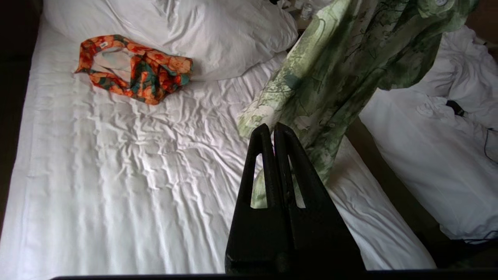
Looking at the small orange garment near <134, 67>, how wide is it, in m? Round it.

0.21 m

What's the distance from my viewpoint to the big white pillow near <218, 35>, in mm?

1042 mm

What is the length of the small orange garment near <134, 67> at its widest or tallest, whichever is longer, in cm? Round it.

43 cm

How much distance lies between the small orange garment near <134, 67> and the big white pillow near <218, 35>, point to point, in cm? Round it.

36 cm

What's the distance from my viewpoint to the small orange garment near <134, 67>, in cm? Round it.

92 cm

